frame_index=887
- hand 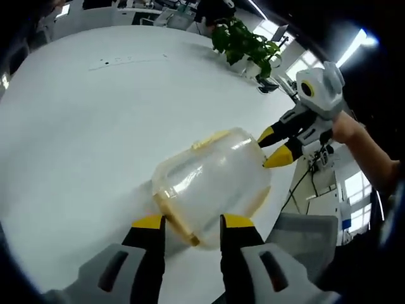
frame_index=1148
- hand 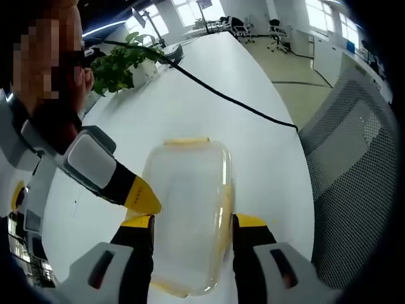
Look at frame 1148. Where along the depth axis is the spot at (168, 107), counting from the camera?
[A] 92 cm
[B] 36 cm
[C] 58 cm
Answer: [B] 36 cm
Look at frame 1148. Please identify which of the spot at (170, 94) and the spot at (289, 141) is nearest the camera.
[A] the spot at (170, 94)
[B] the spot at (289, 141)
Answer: [B] the spot at (289, 141)
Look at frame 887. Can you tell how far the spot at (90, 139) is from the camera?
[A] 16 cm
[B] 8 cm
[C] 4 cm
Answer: [A] 16 cm
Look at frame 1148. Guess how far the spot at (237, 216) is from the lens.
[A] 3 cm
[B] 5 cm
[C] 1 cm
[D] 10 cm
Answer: [D] 10 cm
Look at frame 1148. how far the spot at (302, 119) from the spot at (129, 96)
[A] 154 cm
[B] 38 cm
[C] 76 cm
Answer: [A] 154 cm
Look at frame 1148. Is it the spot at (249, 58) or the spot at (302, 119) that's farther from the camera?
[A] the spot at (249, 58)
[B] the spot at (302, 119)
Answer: [B] the spot at (302, 119)
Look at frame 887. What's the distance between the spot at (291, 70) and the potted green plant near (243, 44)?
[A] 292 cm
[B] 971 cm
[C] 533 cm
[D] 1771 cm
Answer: [C] 533 cm
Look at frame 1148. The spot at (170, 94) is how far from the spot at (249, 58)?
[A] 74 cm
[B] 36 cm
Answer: [B] 36 cm
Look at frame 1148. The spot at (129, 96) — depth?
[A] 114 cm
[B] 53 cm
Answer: [B] 53 cm
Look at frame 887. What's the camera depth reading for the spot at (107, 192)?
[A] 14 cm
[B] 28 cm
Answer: [A] 14 cm
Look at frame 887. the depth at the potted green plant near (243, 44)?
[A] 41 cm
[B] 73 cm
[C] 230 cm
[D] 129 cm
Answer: [A] 41 cm
